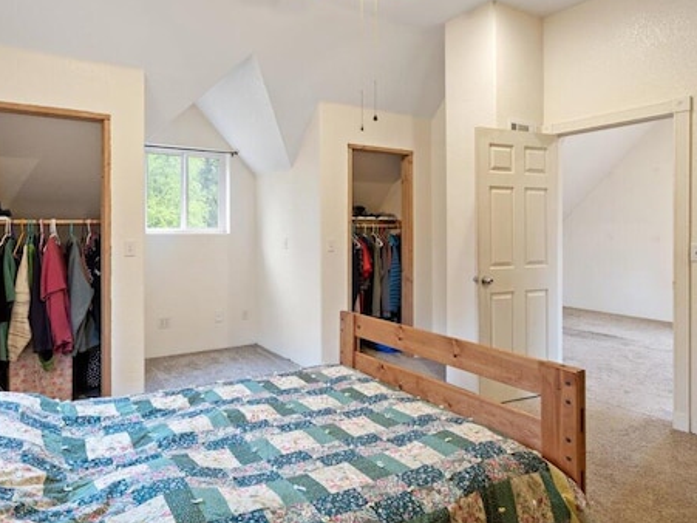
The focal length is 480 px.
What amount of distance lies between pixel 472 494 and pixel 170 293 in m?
3.81

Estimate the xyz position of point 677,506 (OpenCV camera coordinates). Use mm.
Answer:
(1442, 1076, 2259)

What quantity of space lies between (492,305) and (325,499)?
8.30 feet

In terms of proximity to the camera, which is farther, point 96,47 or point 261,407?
point 96,47

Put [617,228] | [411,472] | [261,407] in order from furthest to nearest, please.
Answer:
[617,228] > [261,407] > [411,472]

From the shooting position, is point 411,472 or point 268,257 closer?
point 411,472

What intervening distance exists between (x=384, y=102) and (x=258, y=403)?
3.25 meters

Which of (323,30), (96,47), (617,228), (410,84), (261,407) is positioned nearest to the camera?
(261,407)

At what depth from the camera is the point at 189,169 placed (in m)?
4.69

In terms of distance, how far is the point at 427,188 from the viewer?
4.74 meters

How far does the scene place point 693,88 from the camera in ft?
9.90

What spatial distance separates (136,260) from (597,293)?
6.47m

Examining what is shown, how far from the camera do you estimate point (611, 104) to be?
3411mm

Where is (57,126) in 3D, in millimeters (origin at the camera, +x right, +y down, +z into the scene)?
(-2034, -946, 3145)

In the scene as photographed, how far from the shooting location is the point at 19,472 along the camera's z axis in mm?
1184

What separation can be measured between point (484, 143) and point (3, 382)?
3.67m

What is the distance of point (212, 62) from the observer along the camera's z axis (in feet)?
11.1

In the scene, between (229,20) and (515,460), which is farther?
(229,20)

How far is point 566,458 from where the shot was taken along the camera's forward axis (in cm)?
151

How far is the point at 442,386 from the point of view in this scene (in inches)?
77.8

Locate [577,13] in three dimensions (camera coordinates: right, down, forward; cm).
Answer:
(166, -182, 354)

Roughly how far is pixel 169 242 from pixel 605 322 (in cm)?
549

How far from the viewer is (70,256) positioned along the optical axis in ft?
10.4
